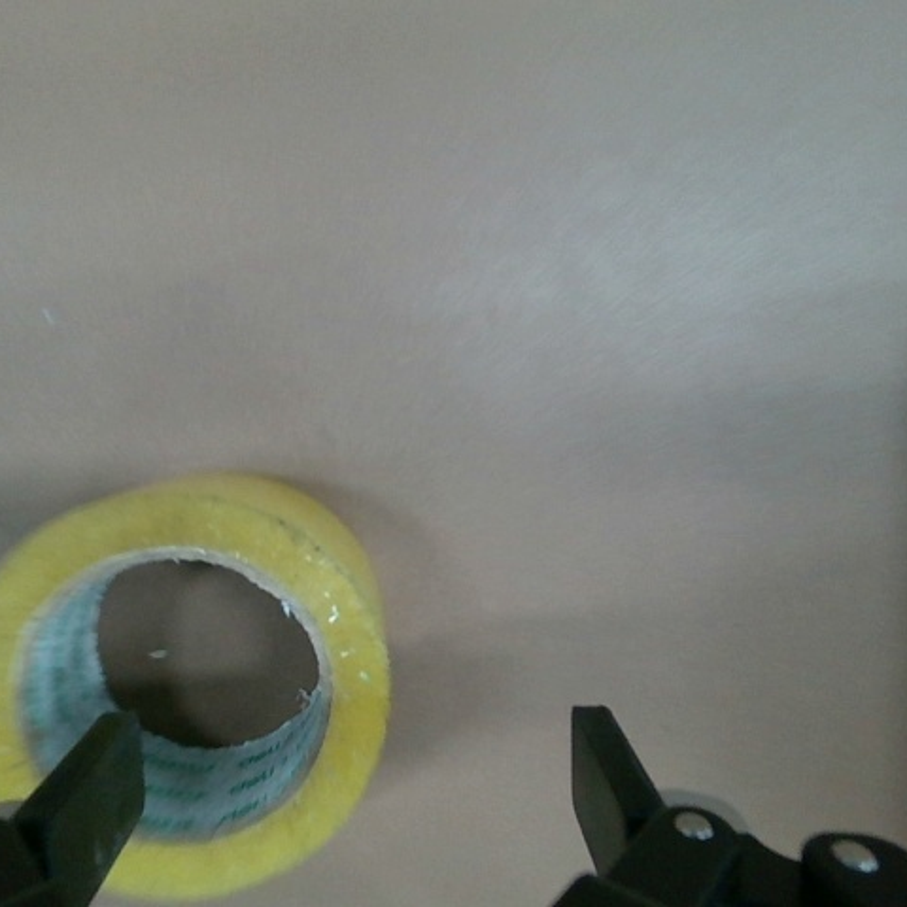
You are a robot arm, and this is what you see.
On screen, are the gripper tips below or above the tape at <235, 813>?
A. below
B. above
B
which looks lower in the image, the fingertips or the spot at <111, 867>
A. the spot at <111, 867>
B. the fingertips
A
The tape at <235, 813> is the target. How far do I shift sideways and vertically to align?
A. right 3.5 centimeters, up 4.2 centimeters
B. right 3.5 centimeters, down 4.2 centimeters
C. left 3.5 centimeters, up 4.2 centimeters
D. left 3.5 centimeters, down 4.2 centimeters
D
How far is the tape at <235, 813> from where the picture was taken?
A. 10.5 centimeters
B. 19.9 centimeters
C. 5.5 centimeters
B
